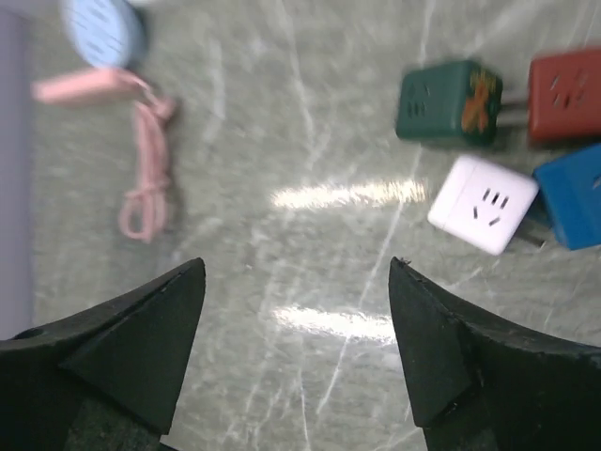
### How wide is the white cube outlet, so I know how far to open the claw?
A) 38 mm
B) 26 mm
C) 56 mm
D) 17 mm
C) 56 mm

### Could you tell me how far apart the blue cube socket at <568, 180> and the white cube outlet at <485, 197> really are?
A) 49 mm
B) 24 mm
A) 49 mm

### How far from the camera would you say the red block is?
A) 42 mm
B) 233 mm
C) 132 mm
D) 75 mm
B) 233 mm

